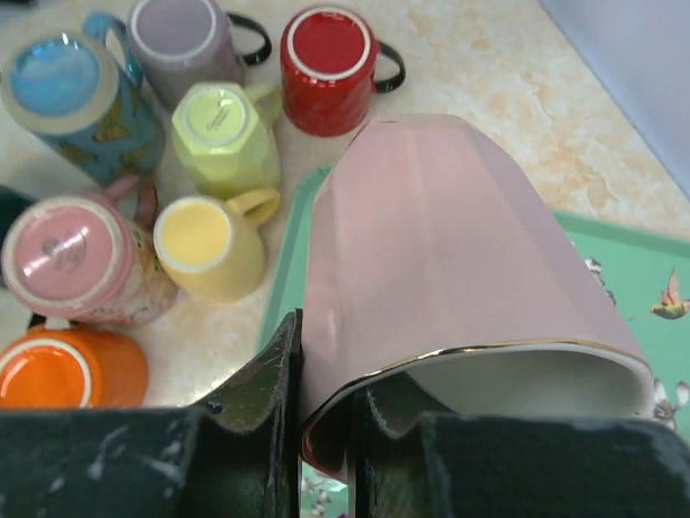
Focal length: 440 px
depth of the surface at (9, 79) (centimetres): 31.2
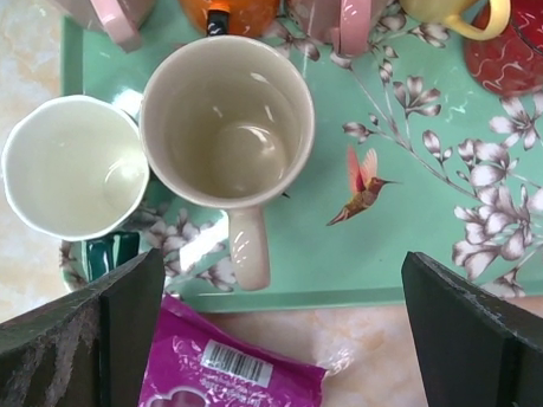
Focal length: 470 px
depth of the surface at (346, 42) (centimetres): 28.8
